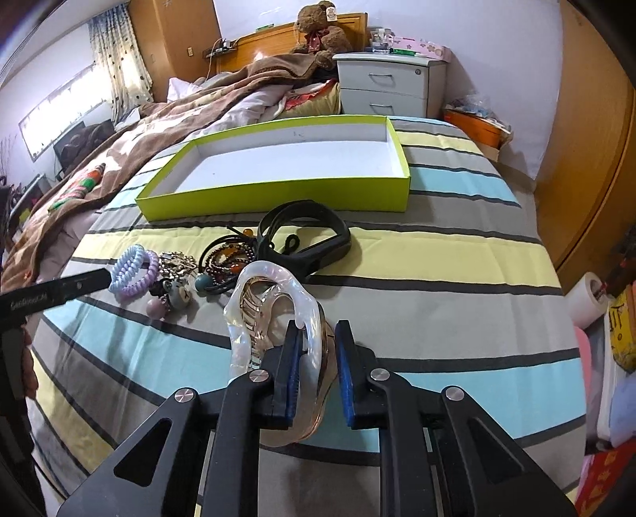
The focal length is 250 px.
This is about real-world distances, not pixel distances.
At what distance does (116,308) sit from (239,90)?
3.051 ft

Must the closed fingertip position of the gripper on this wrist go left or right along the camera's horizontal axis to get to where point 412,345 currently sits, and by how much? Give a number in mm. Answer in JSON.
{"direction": "right", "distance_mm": 52}

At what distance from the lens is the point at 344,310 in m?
0.143

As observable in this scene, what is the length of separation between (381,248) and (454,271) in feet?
0.179

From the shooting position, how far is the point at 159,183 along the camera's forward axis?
0.803 ft

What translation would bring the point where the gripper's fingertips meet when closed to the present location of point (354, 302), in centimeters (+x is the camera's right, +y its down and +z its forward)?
(2.2, -1.5, 1.6)

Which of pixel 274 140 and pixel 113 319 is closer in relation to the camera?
pixel 113 319

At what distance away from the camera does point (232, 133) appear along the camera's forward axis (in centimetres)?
28.9

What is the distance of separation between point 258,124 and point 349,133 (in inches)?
4.75

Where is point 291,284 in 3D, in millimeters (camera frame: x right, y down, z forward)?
(-12, 8, 118)

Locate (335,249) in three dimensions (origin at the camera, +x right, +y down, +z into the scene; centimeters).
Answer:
(1.2, -1.1, 15.3)

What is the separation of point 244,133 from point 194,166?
0.086 metres

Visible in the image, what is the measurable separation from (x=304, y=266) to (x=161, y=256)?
0.139m

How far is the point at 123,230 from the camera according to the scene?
0.236 m

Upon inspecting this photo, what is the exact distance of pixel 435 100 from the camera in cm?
78.9

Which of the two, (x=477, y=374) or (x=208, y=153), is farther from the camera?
(x=208, y=153)

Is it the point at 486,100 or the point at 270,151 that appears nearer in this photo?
the point at 270,151

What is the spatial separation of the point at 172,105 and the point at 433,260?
1.682m

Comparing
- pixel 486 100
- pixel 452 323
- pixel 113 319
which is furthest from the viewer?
pixel 486 100

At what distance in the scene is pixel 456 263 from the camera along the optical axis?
0.497 ft

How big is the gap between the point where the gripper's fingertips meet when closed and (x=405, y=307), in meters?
0.054

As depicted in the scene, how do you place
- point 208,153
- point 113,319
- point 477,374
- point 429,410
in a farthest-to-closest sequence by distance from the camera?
point 208,153 > point 113,319 > point 477,374 > point 429,410

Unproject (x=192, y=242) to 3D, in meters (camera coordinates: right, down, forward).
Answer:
(-0.110, -0.022, 0.198)

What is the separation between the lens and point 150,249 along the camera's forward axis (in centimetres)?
20.3

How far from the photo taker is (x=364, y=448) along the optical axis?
0.309 feet

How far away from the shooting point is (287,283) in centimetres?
12.0

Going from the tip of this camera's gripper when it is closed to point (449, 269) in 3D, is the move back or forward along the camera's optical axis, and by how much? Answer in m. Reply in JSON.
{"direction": "forward", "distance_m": 0.021}
